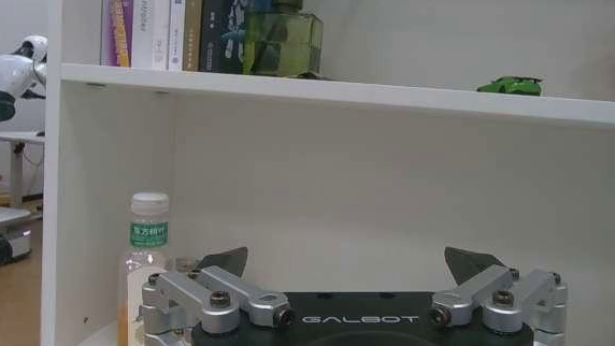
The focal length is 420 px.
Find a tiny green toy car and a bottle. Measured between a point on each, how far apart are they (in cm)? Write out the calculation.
Tiny green toy car: at (503, 85), depth ~ 42.9 cm
Bottle: at (143, 260), depth ~ 47.2 cm
Offset across the image ~ 42.9 cm
Depth offset = 47.2 - 42.9 = 4.3 cm
Straight-line distance = sqrt(offset across the image**2 + depth offset**2) = sqrt(42.9**2 + 4.3**2) = 43.1 cm
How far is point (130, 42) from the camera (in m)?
0.50
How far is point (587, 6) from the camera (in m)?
0.56
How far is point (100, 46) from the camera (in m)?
0.51
